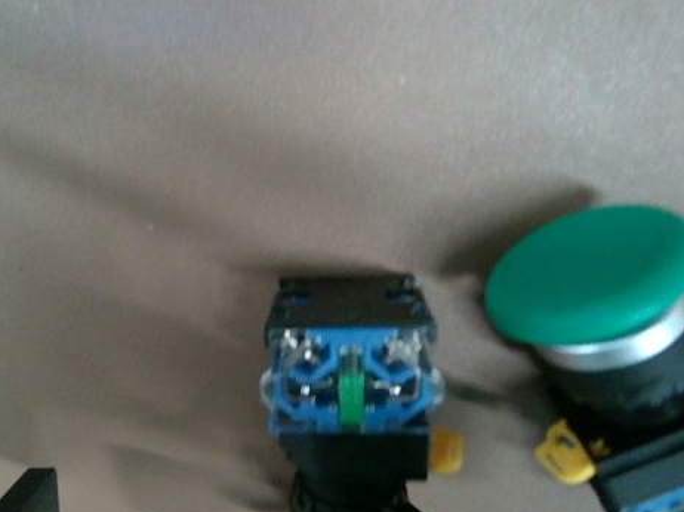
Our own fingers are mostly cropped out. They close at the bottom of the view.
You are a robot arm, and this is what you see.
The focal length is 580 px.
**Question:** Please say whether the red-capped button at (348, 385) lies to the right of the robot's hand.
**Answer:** Yes

